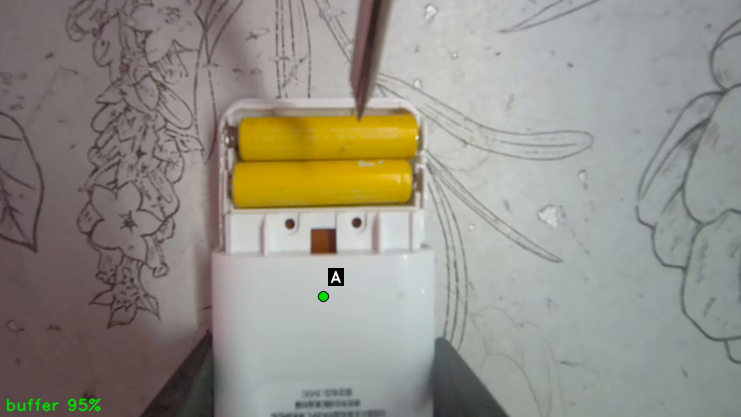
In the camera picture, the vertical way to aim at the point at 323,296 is up.
